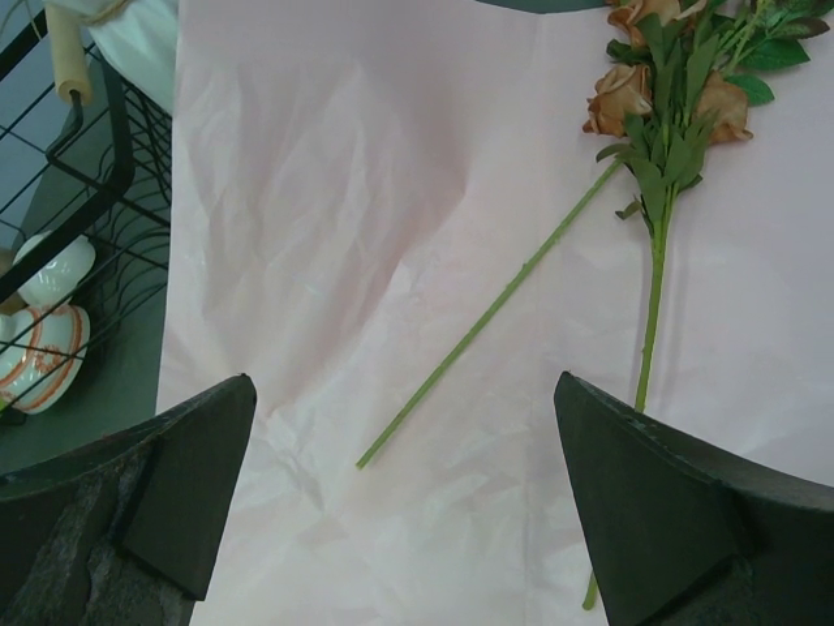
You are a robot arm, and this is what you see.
In the left-right direction, the bare stem at <490, 312> is displaced from the claw by 0.057 m to the right.
Along where the gripper points, the separation between its tips and the bare stem at <490, 312> is 0.156 m.
